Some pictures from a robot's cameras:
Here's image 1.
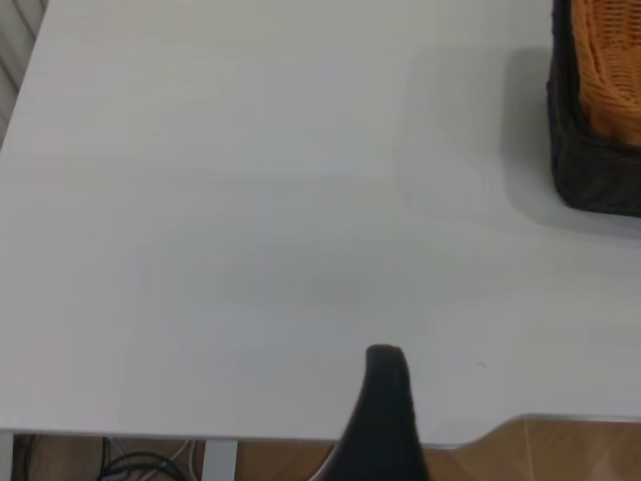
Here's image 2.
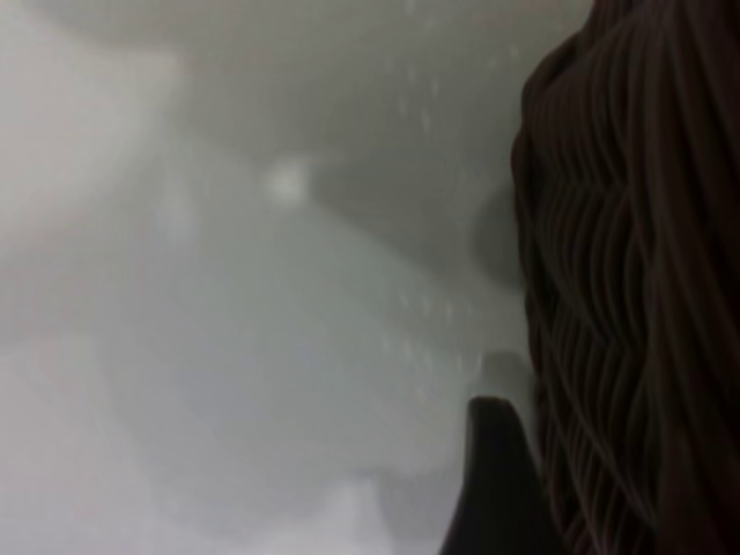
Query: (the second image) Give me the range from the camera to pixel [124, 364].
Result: Approximately 15.0 cm.
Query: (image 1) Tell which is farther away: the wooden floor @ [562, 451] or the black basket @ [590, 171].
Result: My answer is the wooden floor.
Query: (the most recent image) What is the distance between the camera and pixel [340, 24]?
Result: The camera is 14.3 cm from pixel [340, 24].
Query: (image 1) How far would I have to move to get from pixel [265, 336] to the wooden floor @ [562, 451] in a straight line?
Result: ~76.0 cm
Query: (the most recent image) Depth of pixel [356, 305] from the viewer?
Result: Approximately 15.8 cm.
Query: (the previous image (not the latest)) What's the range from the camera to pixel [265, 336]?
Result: 48.0 cm from the camera.
